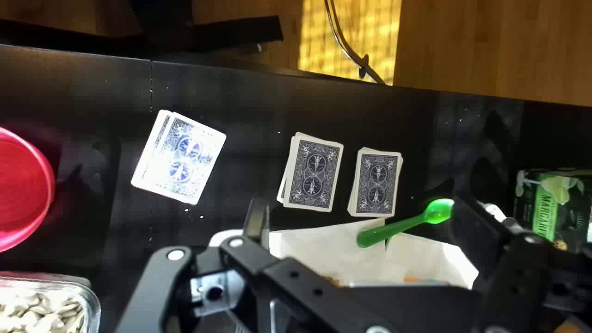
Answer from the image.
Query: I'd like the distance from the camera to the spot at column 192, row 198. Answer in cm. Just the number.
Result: 39.0
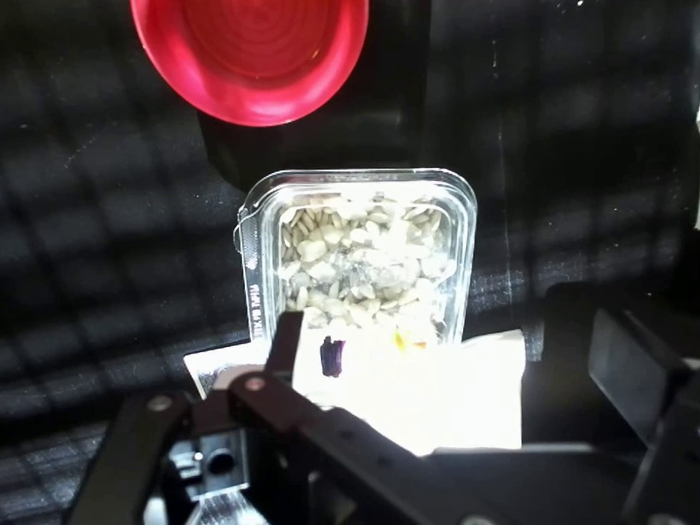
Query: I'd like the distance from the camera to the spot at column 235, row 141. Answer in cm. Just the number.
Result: 35.6
